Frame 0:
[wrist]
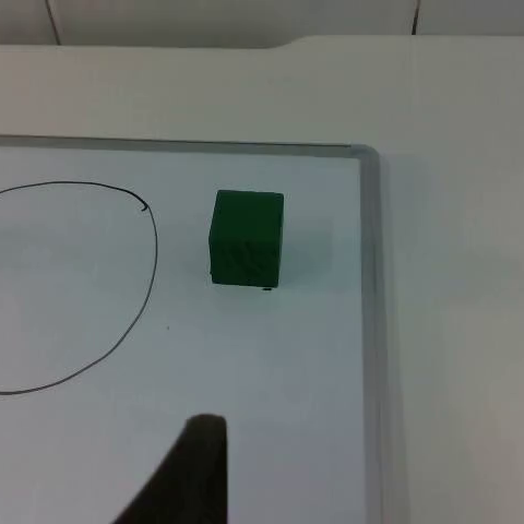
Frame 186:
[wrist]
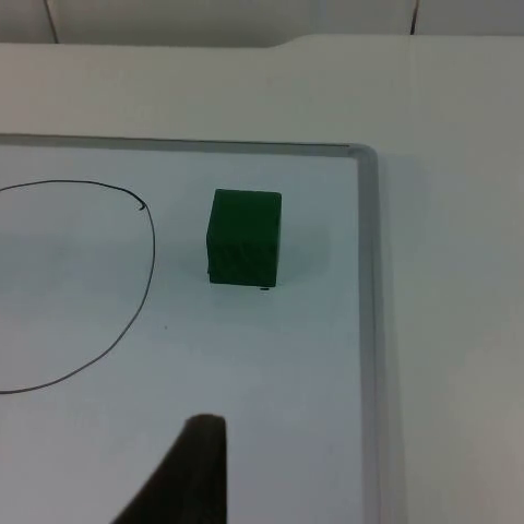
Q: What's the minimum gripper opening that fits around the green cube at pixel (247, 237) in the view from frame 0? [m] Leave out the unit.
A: 0.050
